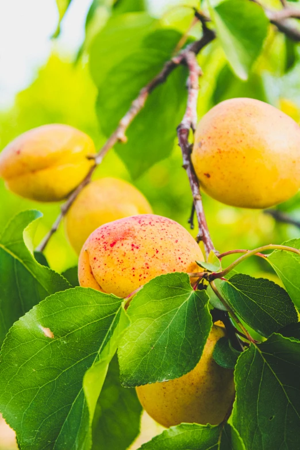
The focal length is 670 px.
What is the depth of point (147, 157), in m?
0.398
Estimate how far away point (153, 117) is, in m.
0.391
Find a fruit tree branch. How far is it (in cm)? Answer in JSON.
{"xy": [125, 125], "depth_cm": 34.1}
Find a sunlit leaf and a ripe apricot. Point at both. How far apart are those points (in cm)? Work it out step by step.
Sunlit leaf: at (164, 331), depth ≈ 22.6 cm
Ripe apricot: at (135, 253), depth ≈ 23.9 cm
Difference in the image plane ≈ 2.8 cm
Depth difference = 23.9 - 22.6 = 1.3 cm
Distance = √(difference in the image plane² + depth difference²) = √(2.8² + 1.3²) = 3.1 cm
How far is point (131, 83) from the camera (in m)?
0.391
